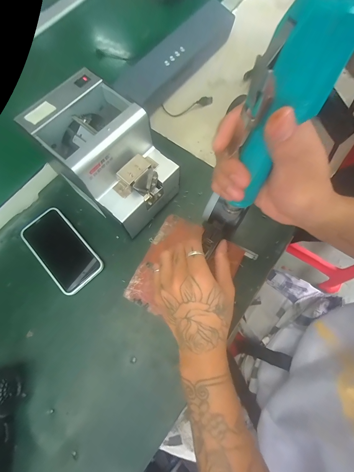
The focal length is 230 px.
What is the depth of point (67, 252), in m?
0.38
